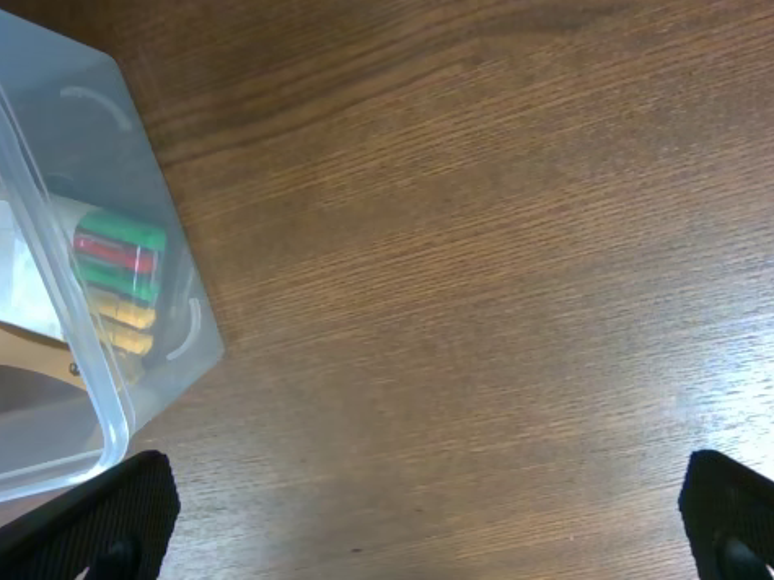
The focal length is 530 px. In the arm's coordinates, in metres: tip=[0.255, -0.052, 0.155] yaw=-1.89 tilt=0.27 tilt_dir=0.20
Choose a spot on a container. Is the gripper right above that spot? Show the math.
Container: pixel (36, 188)
Spot straight below the gripper: (469, 291)
Error right in the image ≈ -0.142 m
Error up in the image ≈ 0.050 m
Image right, in the arm's axes = (cos(yaw), sin(yaw)) = (cos(-1.89), sin(-1.89)) = (-0.314, -0.949)
Image up, in the arm's axes = (-sin(yaw), cos(yaw)) = (0.949, -0.314)
Move = error right * image right + error up * image up = -0.142 * (-0.314, -0.949) + 0.050 * (0.949, -0.314) = (0.092, 0.119) m
Target = tip + move = (0.255, -0.052) + (0.092, 0.119) = (0.347, 0.067) m
Length of the move = sqrt(0.092^2 + 0.119^2) = 0.150 m
Lined up (within 0.02 m)? 0.150 >= 0.02, so no
